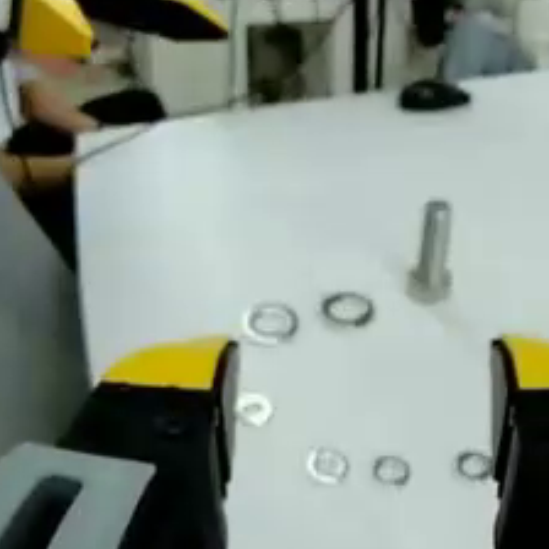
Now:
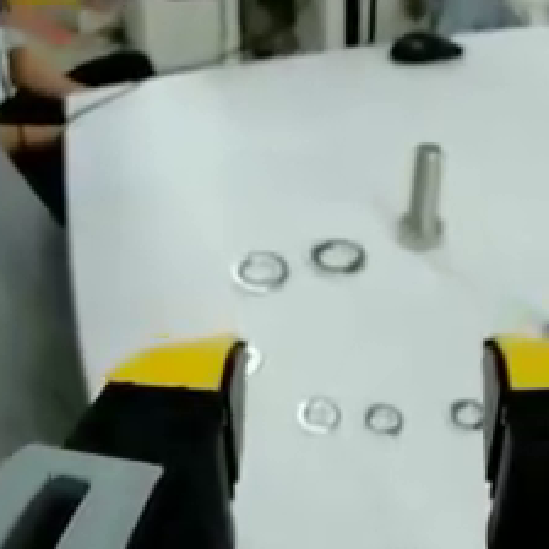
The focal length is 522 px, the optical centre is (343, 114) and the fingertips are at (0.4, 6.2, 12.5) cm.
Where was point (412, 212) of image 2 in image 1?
[421, 265]
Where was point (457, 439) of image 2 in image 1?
[462, 489]
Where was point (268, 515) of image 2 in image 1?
out of view
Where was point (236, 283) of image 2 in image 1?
[247, 333]
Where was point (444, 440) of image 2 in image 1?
[450, 490]
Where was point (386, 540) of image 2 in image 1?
out of view
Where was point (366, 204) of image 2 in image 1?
[375, 256]
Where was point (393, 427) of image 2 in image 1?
[400, 478]
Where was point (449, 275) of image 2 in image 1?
[456, 327]
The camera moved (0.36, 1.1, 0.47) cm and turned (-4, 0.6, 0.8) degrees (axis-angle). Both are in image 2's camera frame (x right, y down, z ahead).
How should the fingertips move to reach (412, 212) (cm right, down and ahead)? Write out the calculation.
Same point in image 1: (421, 265)
Lens distortion: too large to triangulate
Estimated depth ≈ 32.6 cm
Right of the camera = (x - centre x) * depth / focal length = (412 - 343) * 32.6 / 522 = 4.3 cm
Down from the camera = (y - centre y) * depth / focal length = (212 - 114) * 32.6 / 522 = 6.1 cm
From the fingertips = (right, down, depth) - fingertips = (4.3, 6.1, 32.6) - (0.4, 6.2, 12.5) = (3.9, -0.1, 20.1) cm
Between the fingers? no
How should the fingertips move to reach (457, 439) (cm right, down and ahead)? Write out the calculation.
Same point in image 1: (462, 489)
Lens distortion: too large to triangulate
Estimated depth ≈ 19.2 cm
Right of the camera ≈ 5.0 cm
Down from the camera ≈ 14.2 cm
From the fingertips = (right, down, depth) - fingertips = (5.0, 14.2, 19.2) - (0.4, 6.2, 12.5) = (4.6, 8.0, 6.7) cm
Between the fingers? no
